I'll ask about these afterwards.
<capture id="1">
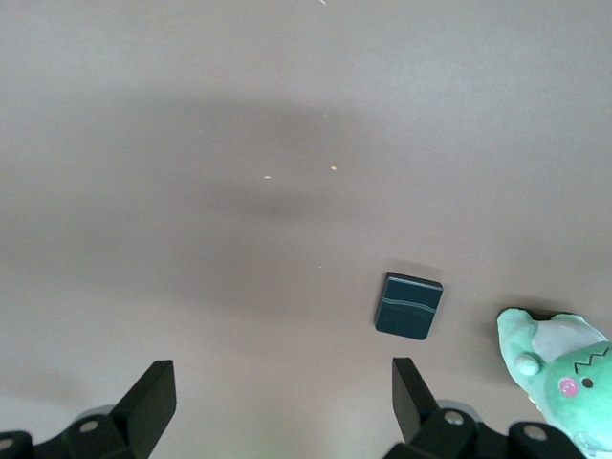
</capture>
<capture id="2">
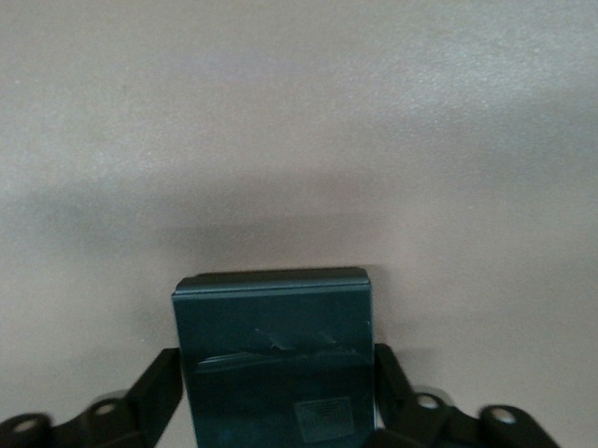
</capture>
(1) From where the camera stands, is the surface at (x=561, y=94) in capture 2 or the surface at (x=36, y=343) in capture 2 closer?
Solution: surface at (x=561, y=94) in capture 2
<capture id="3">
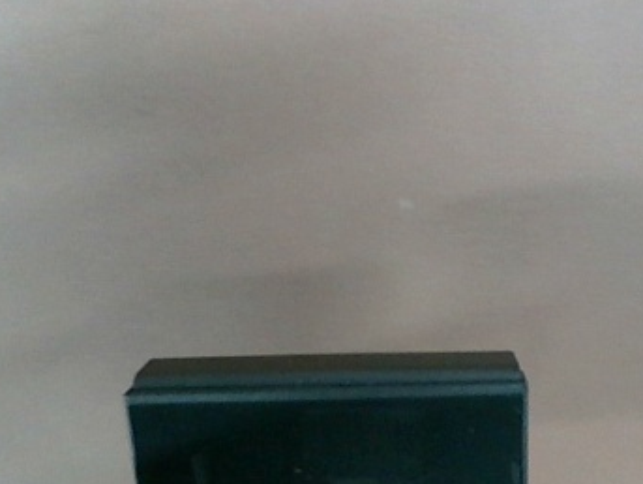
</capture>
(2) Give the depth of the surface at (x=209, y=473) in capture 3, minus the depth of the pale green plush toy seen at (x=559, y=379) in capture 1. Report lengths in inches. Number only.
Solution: -8.9
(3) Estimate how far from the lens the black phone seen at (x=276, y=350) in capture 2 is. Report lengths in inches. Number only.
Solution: 5.1
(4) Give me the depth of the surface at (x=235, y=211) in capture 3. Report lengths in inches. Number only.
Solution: 9.0
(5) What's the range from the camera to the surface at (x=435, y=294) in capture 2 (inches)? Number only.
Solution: 5.5
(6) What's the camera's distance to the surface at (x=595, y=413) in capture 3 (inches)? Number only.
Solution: 9.7
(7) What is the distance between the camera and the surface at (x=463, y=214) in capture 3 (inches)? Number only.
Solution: 8.8
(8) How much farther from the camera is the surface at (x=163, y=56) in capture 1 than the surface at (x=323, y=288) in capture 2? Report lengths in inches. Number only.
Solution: 12.1
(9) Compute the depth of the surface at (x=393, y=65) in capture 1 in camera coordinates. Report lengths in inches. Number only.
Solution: 15.8
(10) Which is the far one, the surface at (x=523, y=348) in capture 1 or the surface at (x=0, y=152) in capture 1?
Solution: surface at (x=0, y=152) in capture 1
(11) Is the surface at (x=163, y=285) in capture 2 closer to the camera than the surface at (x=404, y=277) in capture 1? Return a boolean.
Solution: true
